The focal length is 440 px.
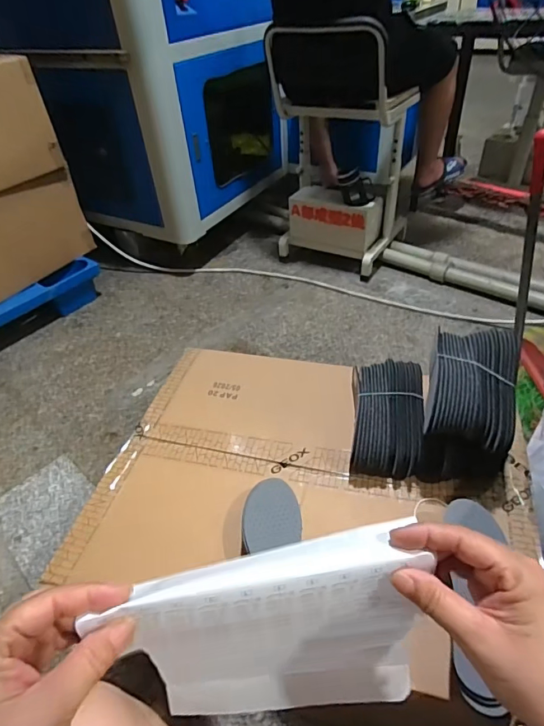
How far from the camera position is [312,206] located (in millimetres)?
1707

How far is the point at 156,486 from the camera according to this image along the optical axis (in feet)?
2.141

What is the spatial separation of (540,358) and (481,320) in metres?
0.492

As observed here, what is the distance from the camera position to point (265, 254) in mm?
1973

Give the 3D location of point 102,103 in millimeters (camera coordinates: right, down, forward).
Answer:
(-559, -855, 1441)

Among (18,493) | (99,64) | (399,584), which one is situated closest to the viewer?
(399,584)

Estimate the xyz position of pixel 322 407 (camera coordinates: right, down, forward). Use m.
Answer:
(0.086, 0.075, 0.740)

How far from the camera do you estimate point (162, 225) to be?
67.51 inches

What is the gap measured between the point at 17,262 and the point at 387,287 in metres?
1.340

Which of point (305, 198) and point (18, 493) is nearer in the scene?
point (18, 493)

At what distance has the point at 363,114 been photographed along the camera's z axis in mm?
1441

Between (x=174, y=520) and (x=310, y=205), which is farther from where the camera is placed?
(x=310, y=205)

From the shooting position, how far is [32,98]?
139.9 cm

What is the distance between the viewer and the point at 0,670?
0.691ft

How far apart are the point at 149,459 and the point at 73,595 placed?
1.496 feet

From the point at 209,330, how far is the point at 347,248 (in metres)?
0.641

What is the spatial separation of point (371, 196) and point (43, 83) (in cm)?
116.9

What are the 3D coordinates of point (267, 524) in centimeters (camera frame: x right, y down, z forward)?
(-0.6, 20.0, 54.3)

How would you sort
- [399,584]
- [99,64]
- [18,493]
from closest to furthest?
[399,584] < [18,493] < [99,64]

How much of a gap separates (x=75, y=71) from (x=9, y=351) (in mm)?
944

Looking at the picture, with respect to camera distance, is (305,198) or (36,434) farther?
(305,198)

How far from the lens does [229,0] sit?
1412mm

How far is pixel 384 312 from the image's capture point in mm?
1568
